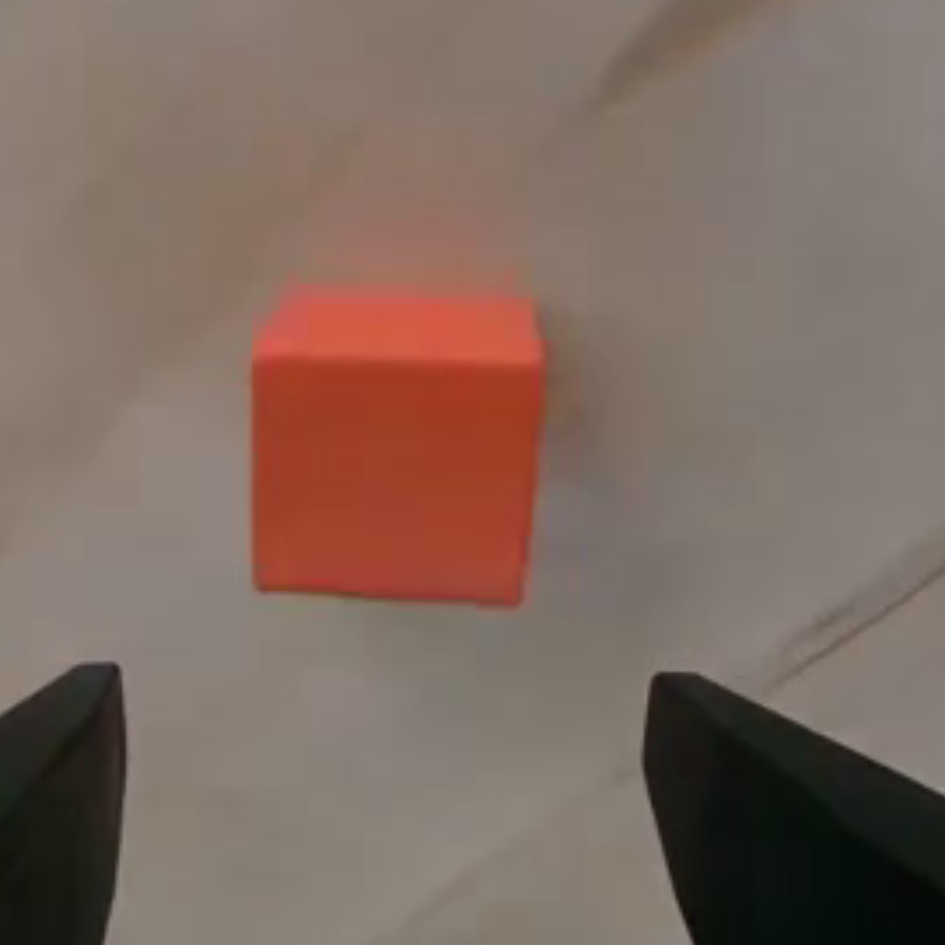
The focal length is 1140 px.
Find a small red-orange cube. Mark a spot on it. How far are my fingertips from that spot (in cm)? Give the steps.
Where the fingertips would meet: pixel (421, 730), depth: about 11.0 cm
Small red-orange cube: pixel (397, 376), depth: about 11.4 cm
Ahead = object depth - fingertip depth = 11.4 - 11.0 = 0.4 cm
Right of the fingertips: about -0.2 cm
Down from the fingertips: about -3.5 cm
Distance = sqrt(ahead^2 + right^2 + down^2) = sqrt(0.4^2 + (-0.2)^2 + (-3.5)^2) = 3.5 cm
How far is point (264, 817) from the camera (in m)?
0.181
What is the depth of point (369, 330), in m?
0.124
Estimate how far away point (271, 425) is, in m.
0.118
